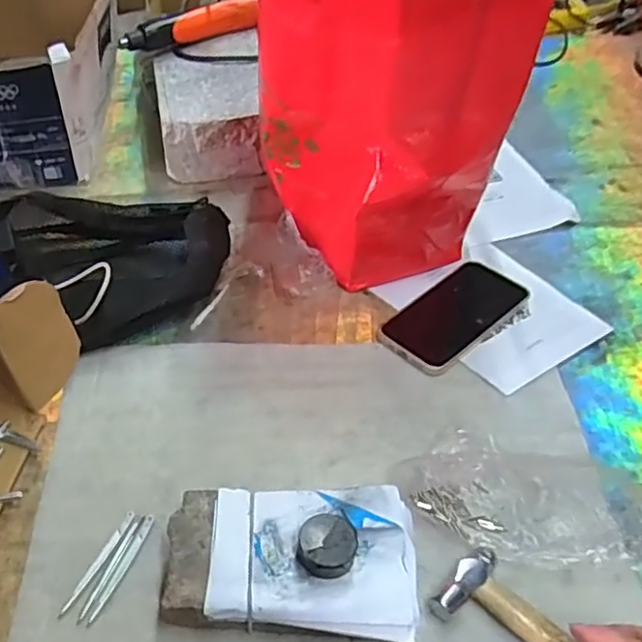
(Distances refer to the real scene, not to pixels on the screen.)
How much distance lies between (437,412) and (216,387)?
192 millimetres

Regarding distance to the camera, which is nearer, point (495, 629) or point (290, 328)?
point (495, 629)

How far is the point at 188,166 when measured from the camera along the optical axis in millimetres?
748

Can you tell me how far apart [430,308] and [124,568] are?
1.209ft

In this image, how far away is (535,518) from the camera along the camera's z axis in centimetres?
50.4

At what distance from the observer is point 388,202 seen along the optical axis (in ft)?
1.94

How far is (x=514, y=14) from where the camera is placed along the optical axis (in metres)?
0.50

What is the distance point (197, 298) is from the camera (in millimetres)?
633

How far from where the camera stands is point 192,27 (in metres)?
0.79

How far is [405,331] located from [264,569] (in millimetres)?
280

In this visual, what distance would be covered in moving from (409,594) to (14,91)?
2.041 feet

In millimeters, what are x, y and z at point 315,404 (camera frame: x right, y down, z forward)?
(-7, 73, 550)

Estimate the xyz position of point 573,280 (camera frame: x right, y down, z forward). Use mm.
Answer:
(242, -35, 691)

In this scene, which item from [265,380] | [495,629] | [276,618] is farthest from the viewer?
[265,380]

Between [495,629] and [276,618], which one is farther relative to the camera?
[495,629]

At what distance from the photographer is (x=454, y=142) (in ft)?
1.88

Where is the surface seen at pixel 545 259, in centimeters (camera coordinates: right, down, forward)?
(22.4, -5.7, 71.7)

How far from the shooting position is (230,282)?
2.140ft

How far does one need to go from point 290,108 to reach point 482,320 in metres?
0.26

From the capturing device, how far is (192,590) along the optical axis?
1.310 ft

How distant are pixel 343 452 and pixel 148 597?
19.3cm

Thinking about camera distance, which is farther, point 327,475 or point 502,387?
point 502,387

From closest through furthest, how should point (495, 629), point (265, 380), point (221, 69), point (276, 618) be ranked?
point (276, 618) < point (495, 629) < point (265, 380) < point (221, 69)
